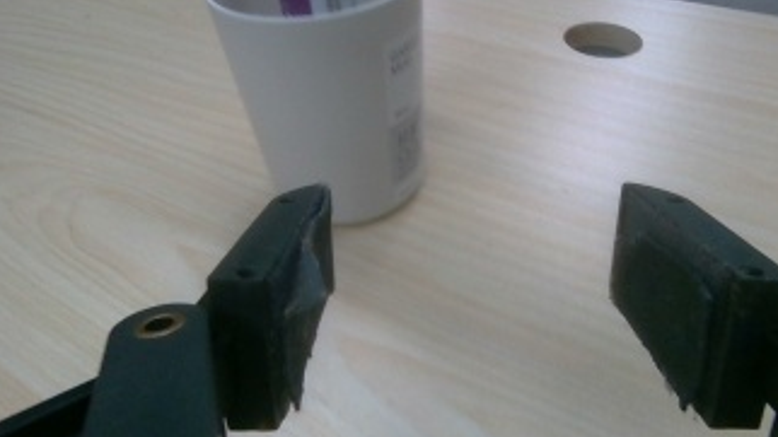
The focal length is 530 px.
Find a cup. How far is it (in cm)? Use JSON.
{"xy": [329, 66], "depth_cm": 16.9}
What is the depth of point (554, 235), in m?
0.214
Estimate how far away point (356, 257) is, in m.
0.211
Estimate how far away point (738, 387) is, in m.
0.072
